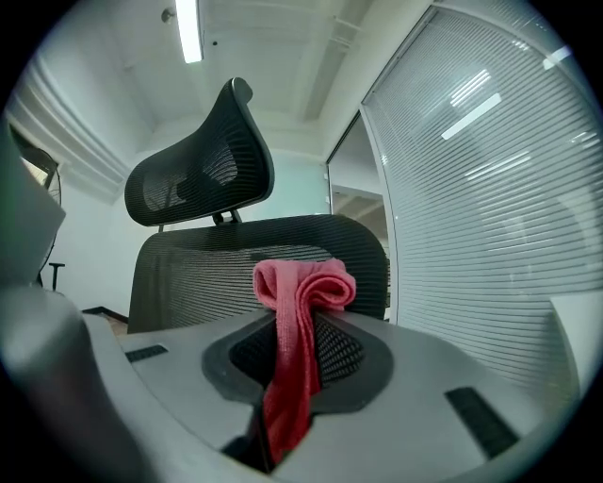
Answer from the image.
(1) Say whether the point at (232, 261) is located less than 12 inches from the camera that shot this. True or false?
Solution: True.
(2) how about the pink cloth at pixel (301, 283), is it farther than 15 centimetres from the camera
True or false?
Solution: False.
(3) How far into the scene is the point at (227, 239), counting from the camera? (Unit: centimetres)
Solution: 22.4 centimetres or so.
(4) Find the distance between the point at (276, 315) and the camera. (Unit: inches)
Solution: Around 3.5 inches.
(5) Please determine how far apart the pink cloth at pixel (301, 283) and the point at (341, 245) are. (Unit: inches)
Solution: 2.9 inches
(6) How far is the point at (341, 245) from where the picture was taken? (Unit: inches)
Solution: Depth: 6.0 inches.
